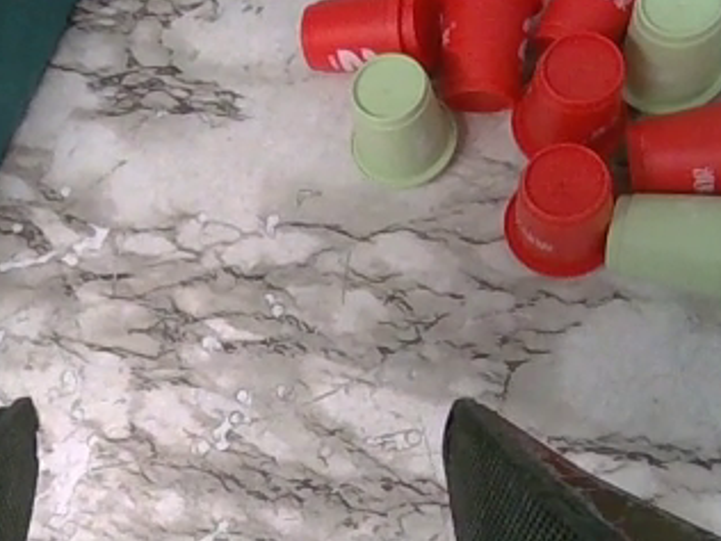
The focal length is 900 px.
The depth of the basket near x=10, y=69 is 329 millimeters.
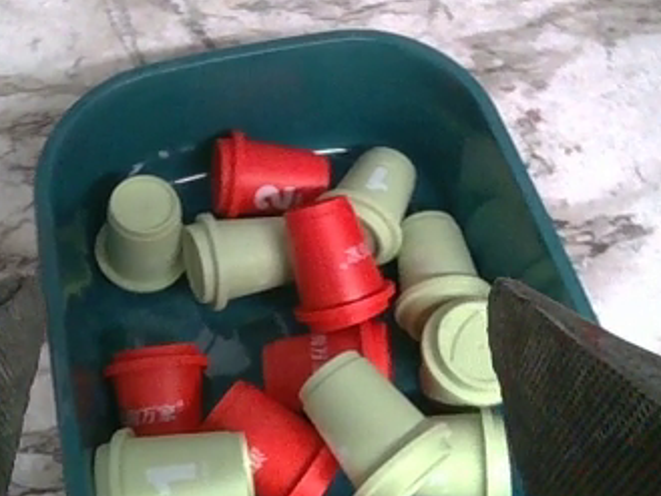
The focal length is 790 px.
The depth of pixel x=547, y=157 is 355 millimeters.
